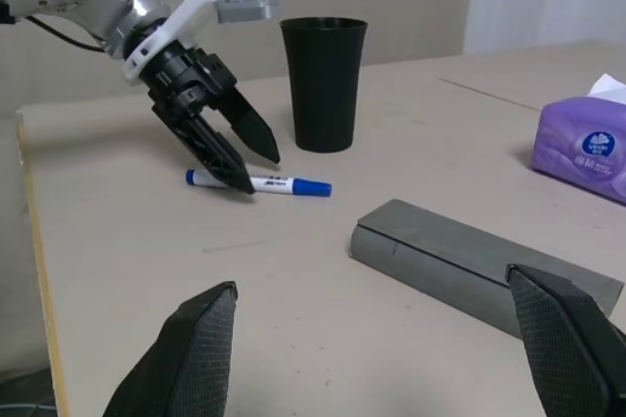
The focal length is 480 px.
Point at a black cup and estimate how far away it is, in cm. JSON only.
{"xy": [322, 84], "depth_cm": 45.8}
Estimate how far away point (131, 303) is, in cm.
29.1
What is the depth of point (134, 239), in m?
0.351
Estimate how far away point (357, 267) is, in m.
0.327
